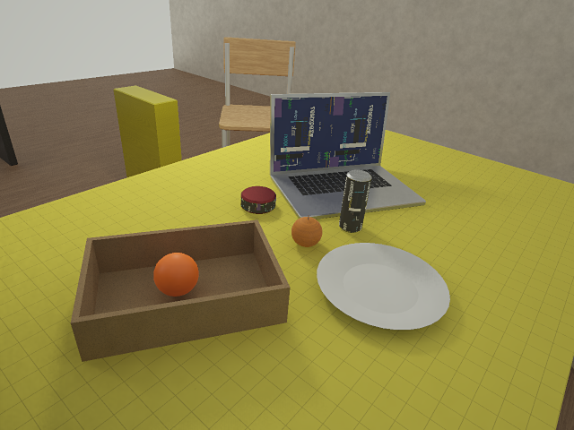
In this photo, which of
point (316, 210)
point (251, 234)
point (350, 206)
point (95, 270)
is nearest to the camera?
point (95, 270)

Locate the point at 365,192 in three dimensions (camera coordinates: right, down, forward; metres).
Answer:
(0.165, -0.048, 0.828)

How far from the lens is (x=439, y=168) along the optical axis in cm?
123.8

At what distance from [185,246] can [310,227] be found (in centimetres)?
24.6

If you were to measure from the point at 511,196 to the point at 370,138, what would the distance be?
16.66 inches

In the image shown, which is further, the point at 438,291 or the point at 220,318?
the point at 438,291

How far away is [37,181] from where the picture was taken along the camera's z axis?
2399 millimetres

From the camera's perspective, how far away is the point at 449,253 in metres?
0.835

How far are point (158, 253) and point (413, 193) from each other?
2.215ft

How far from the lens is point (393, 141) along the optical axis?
1.436m

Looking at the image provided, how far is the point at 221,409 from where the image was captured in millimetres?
500

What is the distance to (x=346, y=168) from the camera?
115.8cm

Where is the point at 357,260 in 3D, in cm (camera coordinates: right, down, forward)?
(14.0, 9.0, 78.1)

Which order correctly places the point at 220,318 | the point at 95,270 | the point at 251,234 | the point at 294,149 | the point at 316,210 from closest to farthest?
the point at 220,318 → the point at 95,270 → the point at 251,234 → the point at 316,210 → the point at 294,149

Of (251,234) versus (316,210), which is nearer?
(251,234)

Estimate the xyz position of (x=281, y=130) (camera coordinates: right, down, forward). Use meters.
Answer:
(-0.015, -0.225, 1.044)

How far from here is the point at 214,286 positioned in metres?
0.694

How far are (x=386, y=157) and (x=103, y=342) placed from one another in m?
1.017

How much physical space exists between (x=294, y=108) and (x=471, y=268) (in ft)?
1.886

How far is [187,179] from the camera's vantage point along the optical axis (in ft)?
3.458

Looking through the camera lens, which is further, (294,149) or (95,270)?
(294,149)

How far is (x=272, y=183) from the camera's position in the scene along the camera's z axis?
1070mm

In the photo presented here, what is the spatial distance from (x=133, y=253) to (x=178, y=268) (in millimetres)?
126
